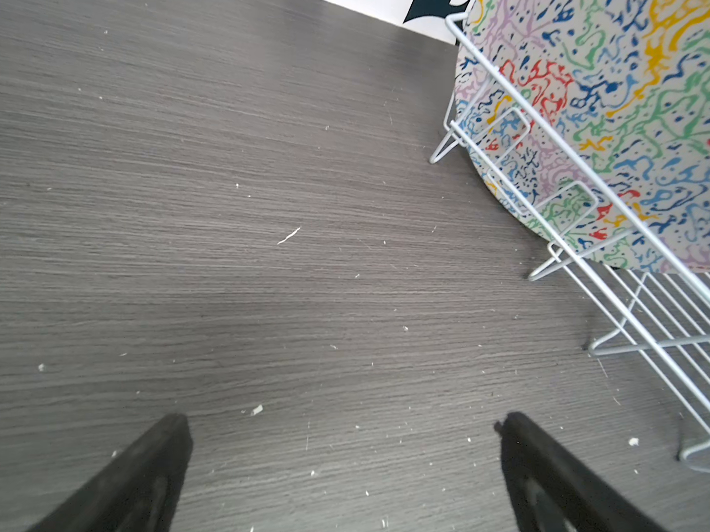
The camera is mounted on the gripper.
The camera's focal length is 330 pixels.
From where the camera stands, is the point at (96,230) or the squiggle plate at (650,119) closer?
point at (96,230)

